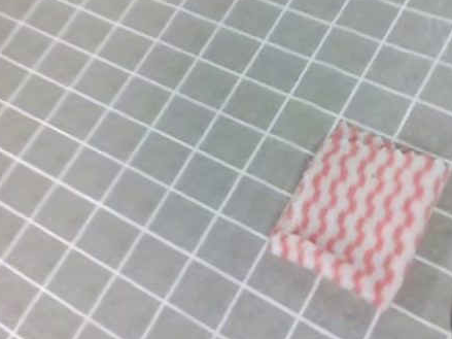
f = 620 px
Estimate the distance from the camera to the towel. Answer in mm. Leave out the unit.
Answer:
466
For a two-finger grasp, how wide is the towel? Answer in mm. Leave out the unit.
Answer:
99
